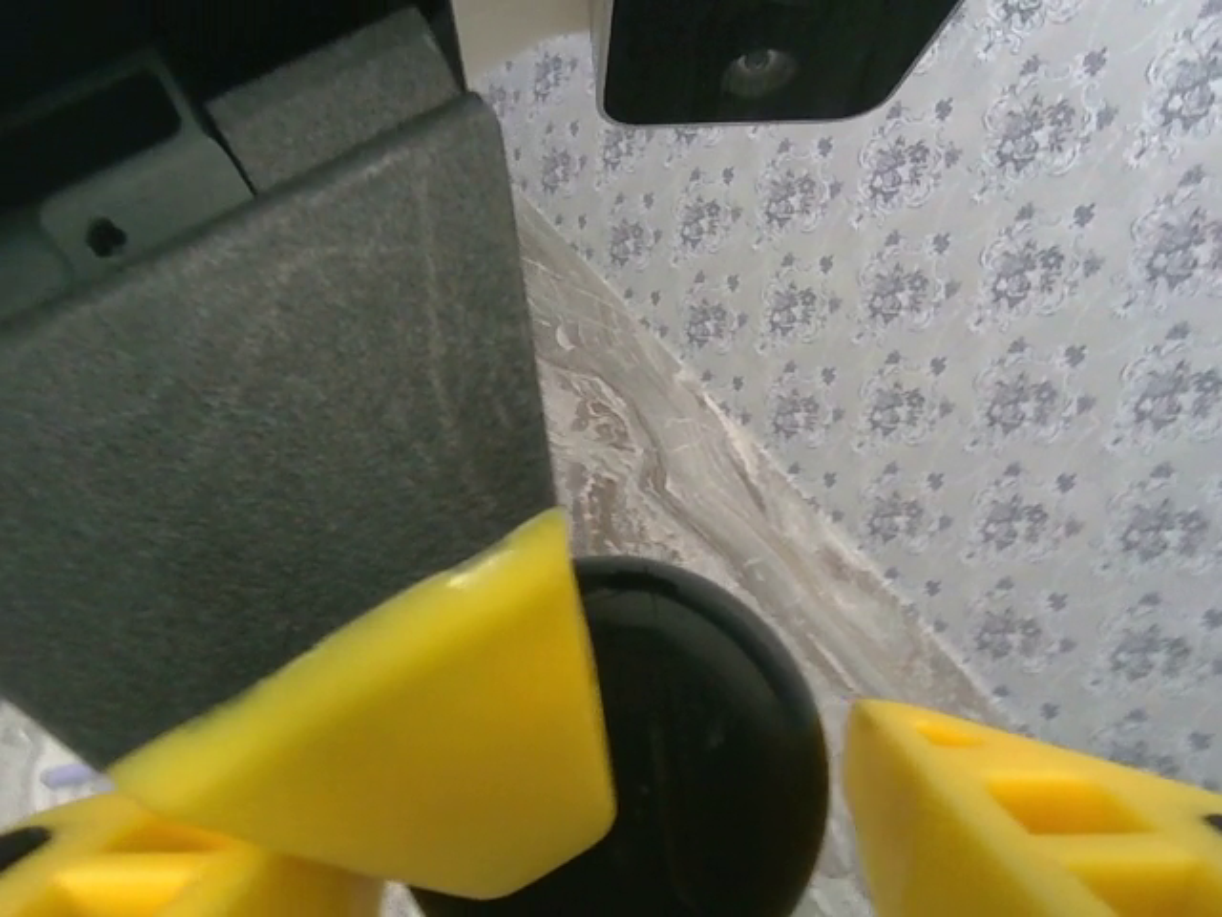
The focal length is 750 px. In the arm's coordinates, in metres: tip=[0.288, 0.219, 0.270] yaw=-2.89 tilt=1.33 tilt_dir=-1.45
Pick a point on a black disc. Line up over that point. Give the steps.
Black disc: at (718, 755)
Going straight down, the gripper lands at: (621, 741)
Error right in the image: about 0.003 m
Error up in the image: about -0.008 m
Image right, in the arm's axes = (cos(yaw), sin(yaw)) = (cos(-2.89), sin(-2.89)) = (-0.969, -0.249)
Image up, in the arm's axes = (-sin(yaw), cos(yaw)) = (0.249, -0.969)
Move = error right * image right + error up * image up = 0.003 * (-0.969, -0.249) + (-0.008) * (0.249, -0.969) = (-0.005, 0.007) m
New position = tip + move = (0.288, 0.219) + (-0.005, 0.007) = (0.283, 0.226) m
Distance to move = sqrt((-0.005)^2 + 0.007^2) = 0.009 m
Lined up already (within 0.02 m)? 0.009 < 0.02, so yes
